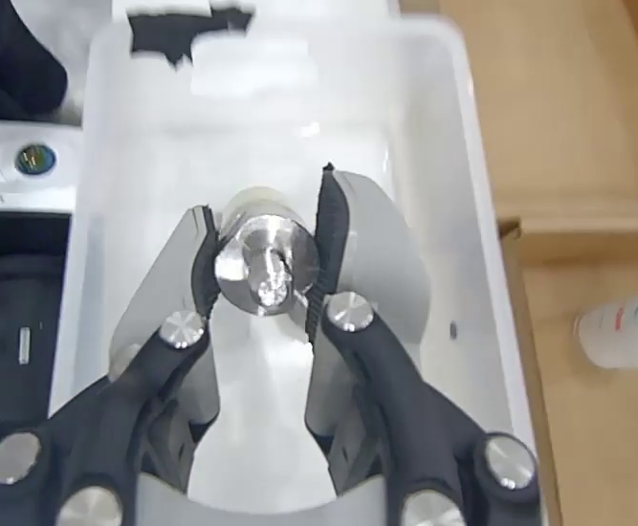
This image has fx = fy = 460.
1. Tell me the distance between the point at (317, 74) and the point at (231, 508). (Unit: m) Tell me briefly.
Close to 0.258 m.
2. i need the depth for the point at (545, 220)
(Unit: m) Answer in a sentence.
It's about 0.252 m away.
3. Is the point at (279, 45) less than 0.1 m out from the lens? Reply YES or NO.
NO
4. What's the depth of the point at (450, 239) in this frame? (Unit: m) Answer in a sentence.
I'd say 0.249 m.
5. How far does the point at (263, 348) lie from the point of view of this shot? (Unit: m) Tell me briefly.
0.290 m or so.
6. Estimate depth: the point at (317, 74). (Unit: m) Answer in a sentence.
The point at (317, 74) sits about 0.271 m away.
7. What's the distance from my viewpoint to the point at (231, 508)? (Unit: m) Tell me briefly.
About 0.269 m from the camera.
